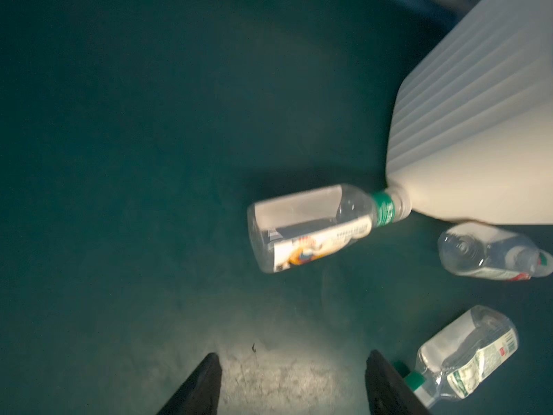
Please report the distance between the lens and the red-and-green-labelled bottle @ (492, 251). It's roughly 0.279 m from the lens.
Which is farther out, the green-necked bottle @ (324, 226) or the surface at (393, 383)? The green-necked bottle @ (324, 226) is deeper.
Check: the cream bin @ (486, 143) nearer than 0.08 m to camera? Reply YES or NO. NO
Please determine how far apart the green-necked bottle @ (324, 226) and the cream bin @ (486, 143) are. Best guess: 0.154 m.
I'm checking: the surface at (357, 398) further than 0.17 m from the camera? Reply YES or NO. YES
